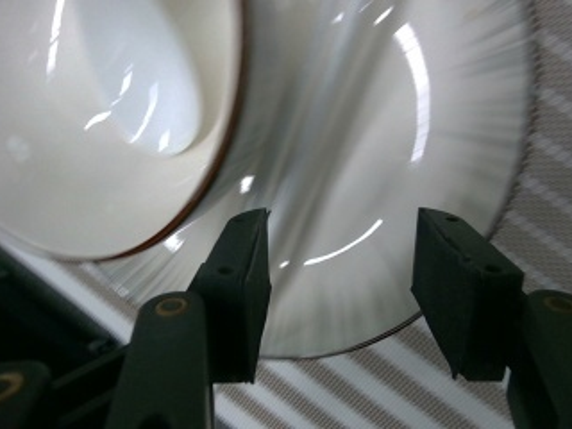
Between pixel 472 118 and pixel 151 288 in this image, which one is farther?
pixel 151 288

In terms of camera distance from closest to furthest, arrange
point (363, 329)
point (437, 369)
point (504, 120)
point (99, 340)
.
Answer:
point (504, 120) < point (363, 329) < point (437, 369) < point (99, 340)

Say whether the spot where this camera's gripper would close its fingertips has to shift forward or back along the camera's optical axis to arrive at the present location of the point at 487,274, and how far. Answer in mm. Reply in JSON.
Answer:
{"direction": "back", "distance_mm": 45}

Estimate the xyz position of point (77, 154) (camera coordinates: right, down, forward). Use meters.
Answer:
(-0.076, -0.022, 0.148)

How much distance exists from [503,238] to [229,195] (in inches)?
4.39

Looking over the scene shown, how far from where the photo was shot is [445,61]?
125 millimetres

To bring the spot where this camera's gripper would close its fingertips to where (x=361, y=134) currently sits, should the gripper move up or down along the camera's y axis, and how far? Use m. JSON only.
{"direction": "up", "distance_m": 0.037}

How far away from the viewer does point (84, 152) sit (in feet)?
0.490

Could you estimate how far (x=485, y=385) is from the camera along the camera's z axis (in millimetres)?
157

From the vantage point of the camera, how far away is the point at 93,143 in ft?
0.499

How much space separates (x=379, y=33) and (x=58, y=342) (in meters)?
1.121

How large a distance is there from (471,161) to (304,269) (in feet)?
0.261

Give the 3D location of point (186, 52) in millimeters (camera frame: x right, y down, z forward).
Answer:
(-36, -59, 143)

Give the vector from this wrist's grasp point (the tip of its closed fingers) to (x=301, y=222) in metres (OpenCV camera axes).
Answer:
(-0.011, -0.004, 0.050)

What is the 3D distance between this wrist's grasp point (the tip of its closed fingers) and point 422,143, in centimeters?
4.9

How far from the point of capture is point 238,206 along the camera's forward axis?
172mm

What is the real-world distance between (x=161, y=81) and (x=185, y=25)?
24 millimetres

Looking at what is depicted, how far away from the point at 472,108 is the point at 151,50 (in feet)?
0.354

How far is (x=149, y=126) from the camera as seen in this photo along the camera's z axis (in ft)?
0.481

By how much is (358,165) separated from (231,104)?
0.077m

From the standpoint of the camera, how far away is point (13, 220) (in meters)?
0.124

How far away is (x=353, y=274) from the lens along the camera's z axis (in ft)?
0.502

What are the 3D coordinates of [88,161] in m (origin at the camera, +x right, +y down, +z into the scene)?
(-0.073, -0.019, 0.148)

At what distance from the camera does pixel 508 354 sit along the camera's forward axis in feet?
0.233

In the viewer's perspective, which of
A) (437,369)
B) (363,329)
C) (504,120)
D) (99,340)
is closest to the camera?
(504,120)

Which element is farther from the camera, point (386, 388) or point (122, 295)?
point (122, 295)

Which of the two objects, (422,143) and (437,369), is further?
(437,369)
